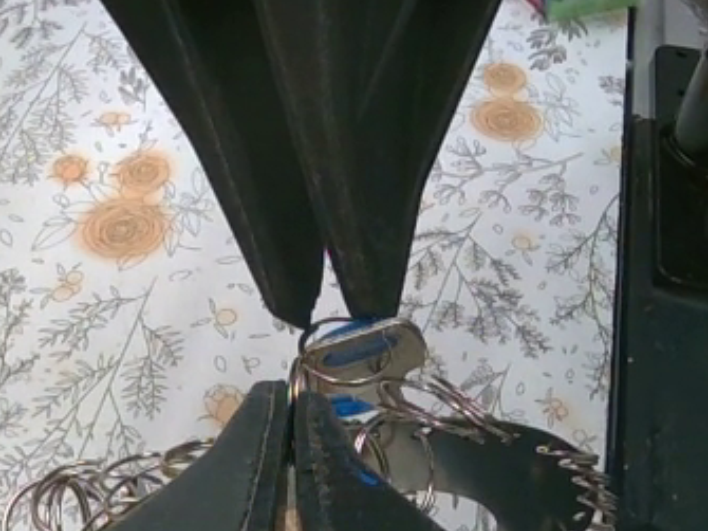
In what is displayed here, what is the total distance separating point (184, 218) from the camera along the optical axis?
0.409m

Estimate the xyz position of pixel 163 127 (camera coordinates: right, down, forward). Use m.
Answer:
(-0.105, -0.075, 0.456)

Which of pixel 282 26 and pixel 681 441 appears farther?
pixel 681 441

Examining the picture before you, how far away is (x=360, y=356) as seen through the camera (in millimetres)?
156

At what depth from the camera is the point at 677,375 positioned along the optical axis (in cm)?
36.2

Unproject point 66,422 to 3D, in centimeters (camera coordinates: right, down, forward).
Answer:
(-11.6, 6.3, 32.6)

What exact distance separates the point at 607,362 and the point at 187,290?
18.9cm

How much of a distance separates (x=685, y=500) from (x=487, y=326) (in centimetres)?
10.6

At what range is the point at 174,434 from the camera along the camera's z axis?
32.5 cm

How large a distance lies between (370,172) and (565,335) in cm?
24.3

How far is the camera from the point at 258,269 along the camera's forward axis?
0.161m

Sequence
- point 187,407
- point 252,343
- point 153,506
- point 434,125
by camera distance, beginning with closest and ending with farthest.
1. point 153,506
2. point 434,125
3. point 187,407
4. point 252,343

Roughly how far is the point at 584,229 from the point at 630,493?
0.470 feet

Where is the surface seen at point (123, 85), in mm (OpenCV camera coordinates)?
(-134, -104, 480)

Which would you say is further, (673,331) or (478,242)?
(478,242)

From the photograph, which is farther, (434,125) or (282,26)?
(434,125)

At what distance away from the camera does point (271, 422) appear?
122 mm

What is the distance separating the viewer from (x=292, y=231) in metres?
0.165

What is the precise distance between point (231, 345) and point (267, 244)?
205 mm

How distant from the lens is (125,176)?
1.403ft

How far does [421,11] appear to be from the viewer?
0.166 metres

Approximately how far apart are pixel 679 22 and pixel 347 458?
1.734ft

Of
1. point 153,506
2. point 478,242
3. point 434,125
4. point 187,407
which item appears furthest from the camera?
point 478,242
